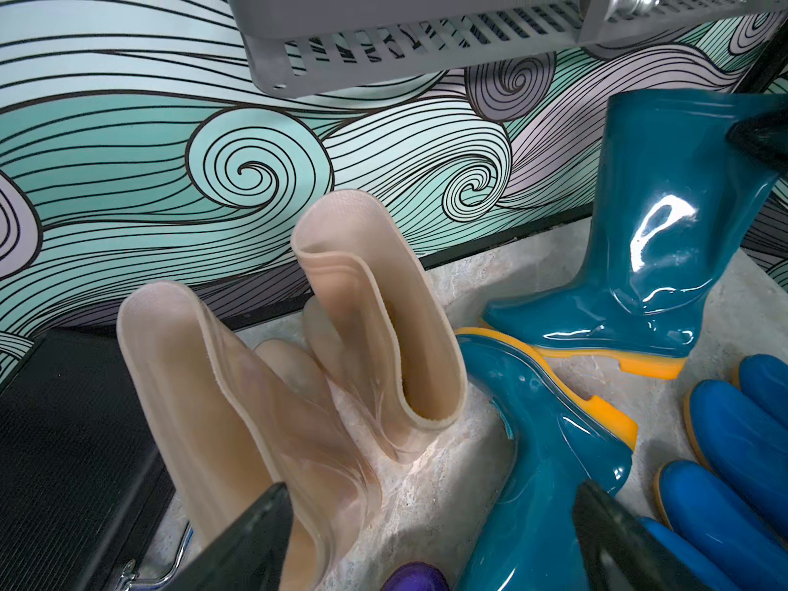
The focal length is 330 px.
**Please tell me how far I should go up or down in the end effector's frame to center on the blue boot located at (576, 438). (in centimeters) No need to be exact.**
down by 19 centimeters

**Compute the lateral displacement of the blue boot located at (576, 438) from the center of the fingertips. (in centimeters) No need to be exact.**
right by 15 centimeters

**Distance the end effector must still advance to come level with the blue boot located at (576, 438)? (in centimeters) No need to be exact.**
19 centimeters

